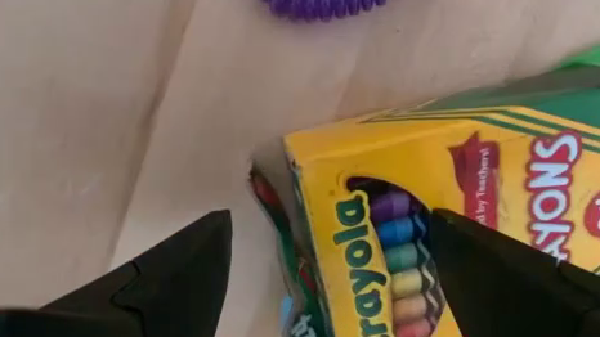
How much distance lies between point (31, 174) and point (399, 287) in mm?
100

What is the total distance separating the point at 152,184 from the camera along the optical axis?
11.4cm

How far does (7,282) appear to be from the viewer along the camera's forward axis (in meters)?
0.114

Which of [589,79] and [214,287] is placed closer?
[214,287]

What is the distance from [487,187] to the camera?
0.347ft

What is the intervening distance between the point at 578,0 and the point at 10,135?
161 millimetres

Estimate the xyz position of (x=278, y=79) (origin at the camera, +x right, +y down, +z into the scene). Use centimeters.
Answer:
(-0.6, -2.4, 11.1)

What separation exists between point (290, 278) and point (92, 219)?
0.190 ft

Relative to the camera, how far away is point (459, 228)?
9.2cm

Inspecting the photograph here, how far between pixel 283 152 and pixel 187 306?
54 millimetres

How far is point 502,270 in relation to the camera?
0.076m

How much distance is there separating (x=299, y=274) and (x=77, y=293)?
66 millimetres

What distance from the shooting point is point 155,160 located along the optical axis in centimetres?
11.2

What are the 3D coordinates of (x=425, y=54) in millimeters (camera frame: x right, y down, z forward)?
(35, -32, 117)

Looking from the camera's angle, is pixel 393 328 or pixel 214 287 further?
pixel 393 328

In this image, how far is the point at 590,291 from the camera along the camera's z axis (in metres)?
0.064

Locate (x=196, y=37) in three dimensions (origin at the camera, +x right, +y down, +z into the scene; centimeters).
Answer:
(-2.6, -3.3, 10.4)

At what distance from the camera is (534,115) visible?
4.01 inches

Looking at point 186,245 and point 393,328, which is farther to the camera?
point 393,328

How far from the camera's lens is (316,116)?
0.383 ft

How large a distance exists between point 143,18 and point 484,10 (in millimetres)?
92
